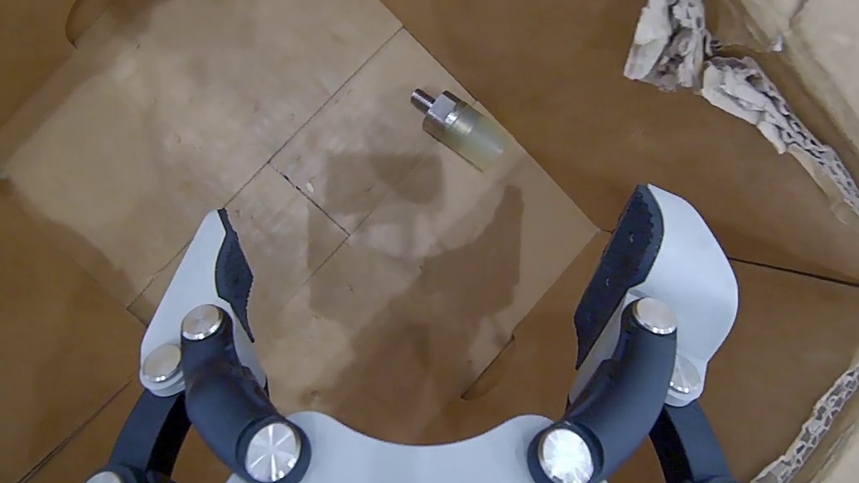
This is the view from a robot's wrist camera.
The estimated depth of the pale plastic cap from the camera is 8 inches.
